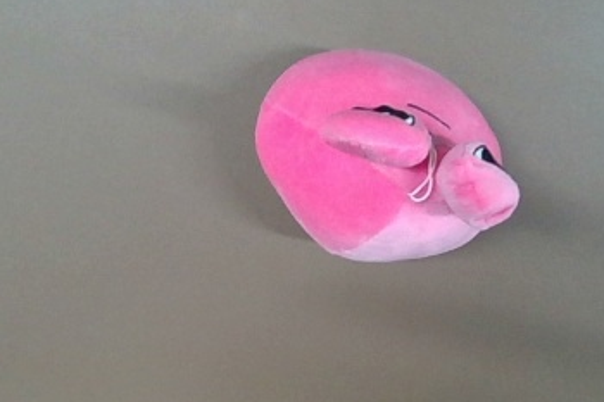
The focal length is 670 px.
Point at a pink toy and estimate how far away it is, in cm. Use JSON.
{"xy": [377, 154], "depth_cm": 37.9}
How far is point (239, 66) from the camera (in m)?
0.54
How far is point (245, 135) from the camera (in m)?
0.56
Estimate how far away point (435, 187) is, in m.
0.41
